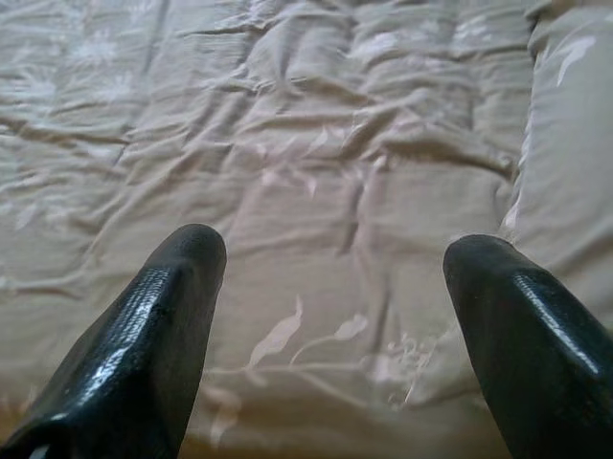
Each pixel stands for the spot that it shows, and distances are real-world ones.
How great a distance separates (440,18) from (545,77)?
226 millimetres

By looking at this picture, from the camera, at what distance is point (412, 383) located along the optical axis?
313 mm

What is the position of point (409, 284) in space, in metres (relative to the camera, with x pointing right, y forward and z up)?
(0.097, 0.356, -0.053)

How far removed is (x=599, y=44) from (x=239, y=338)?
43.0 centimetres

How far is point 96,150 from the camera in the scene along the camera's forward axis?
48.6 cm

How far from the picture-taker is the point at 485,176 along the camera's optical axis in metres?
0.41

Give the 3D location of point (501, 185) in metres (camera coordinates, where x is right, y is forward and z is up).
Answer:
(0.205, 0.398, 0.045)

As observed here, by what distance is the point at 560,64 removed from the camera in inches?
14.80

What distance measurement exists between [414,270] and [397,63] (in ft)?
0.99

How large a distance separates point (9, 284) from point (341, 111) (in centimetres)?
41.4

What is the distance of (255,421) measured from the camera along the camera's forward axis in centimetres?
32.6

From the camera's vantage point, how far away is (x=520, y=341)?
0.07 metres

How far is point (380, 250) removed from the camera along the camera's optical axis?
1.238 feet

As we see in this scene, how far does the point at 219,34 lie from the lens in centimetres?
58.1

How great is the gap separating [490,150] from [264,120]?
268mm

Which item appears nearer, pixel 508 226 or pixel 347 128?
pixel 508 226

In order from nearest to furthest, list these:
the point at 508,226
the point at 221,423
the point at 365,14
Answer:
the point at 221,423, the point at 508,226, the point at 365,14

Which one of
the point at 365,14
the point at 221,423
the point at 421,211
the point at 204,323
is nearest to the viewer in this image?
the point at 204,323

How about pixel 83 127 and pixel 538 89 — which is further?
pixel 83 127

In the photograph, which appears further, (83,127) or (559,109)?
(83,127)

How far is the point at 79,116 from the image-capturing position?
0.52m

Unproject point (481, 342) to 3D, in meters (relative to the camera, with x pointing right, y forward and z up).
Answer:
(0.039, 0.084, -0.025)

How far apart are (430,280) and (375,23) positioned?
0.41 m
